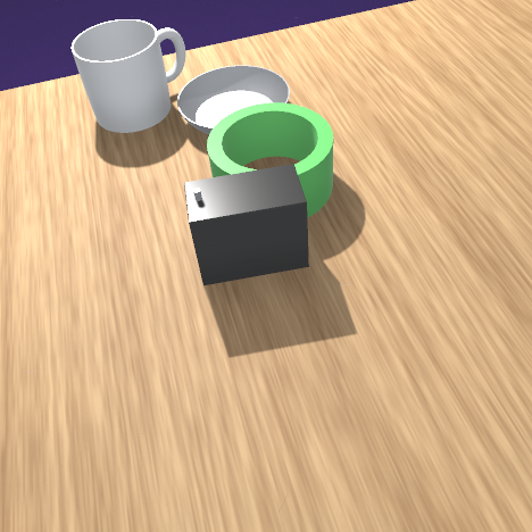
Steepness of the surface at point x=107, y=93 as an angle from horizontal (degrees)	89
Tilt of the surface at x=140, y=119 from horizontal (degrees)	87
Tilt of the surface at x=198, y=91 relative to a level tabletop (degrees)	55
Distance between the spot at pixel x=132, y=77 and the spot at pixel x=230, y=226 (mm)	215
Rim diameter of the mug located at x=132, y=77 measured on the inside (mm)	75
